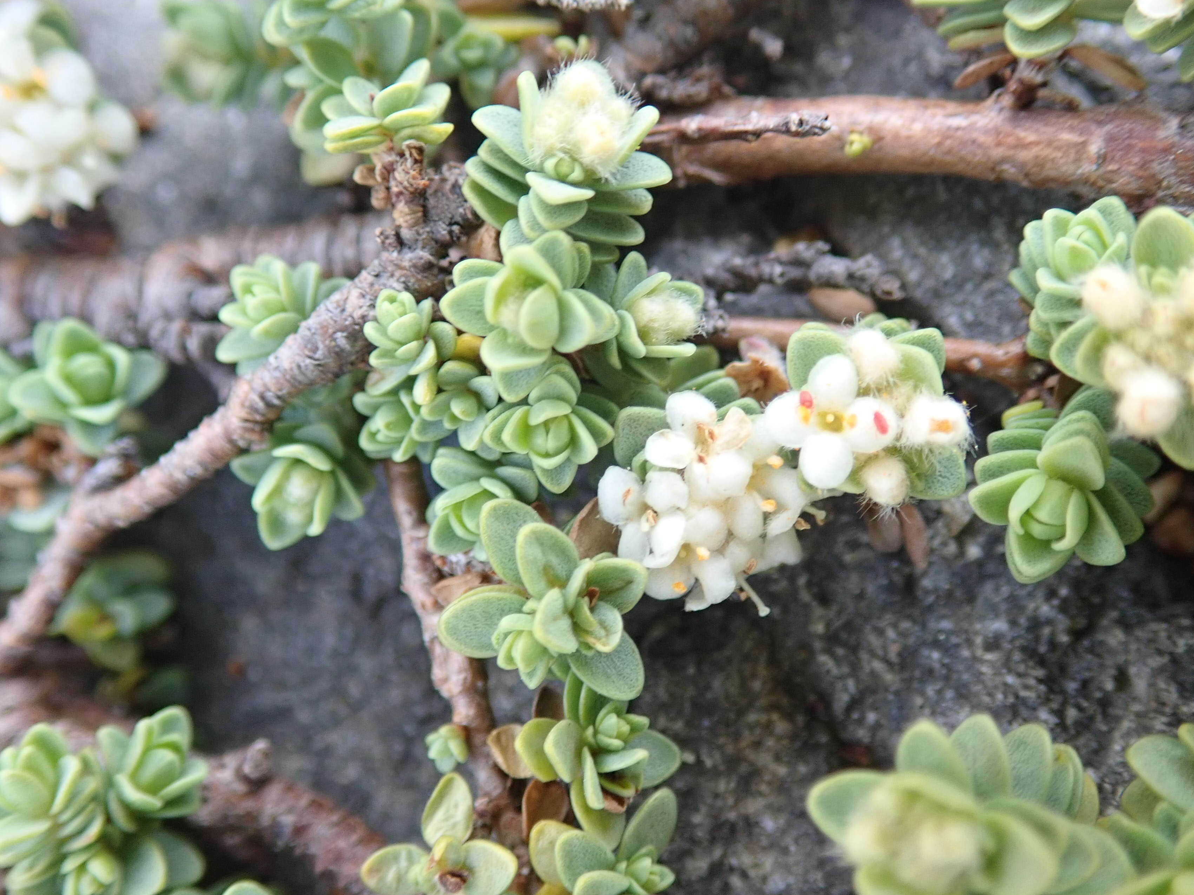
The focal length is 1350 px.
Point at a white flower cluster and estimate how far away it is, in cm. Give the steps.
Pixel: (747, 473)
Opposite edges: (618, 549), (938, 395)
Span in pixels = sqrt((938 - 618)^2 + (549 - 395)^2) = 355 px
Real span: about 1.5 cm
Distance from the camera = focal length * real span / span in pixels = 1350 * 1.5 / 355 = 5.7 cm
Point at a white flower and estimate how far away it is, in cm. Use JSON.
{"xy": [820, 422], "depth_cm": 5.7}
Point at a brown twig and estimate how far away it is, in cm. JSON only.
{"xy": [1024, 146], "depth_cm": 6.6}
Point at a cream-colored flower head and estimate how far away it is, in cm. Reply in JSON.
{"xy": [586, 124], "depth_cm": 5.6}
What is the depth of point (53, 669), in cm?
7.8
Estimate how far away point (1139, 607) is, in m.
0.067
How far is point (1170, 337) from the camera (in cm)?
5.1
